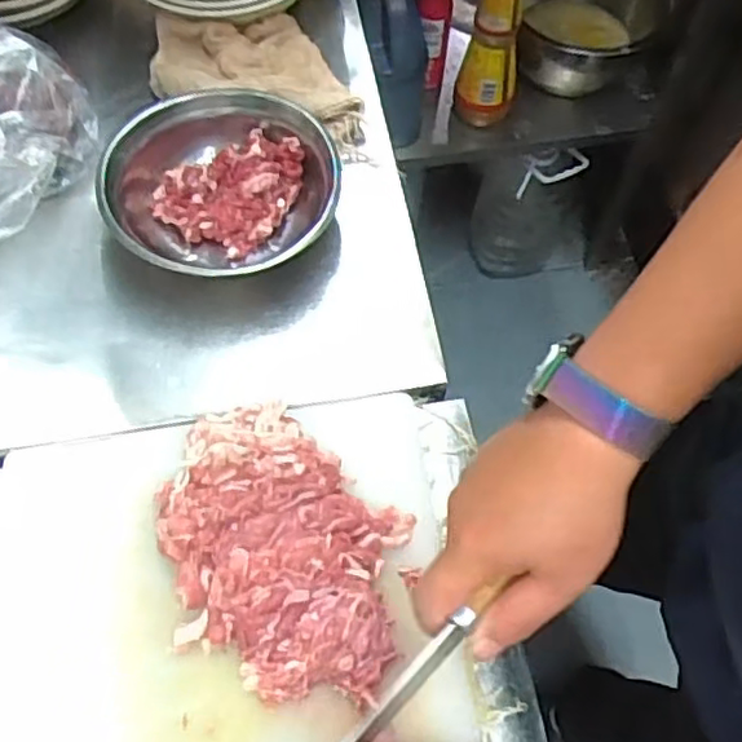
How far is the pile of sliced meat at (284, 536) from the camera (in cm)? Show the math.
Edge pixels: (277, 404), (277, 702)
Physical size ~ 18.8 cm
Size in pixels = 702 - 404 = 298 px
Focal length ~ 780 px
Depth = focal length * physical size / size in pixels = 780 * 18.8 / 298 = 49.2 cm
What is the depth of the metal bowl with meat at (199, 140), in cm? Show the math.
Edge pixels: (95, 183), (341, 183)
Physical size ~ 19.2 cm
Size in pixels = 341 - 95 = 246 px
Depth = focal length * physical size / size in pixels = 780 * 19.2 / 246 = 60.9 cm
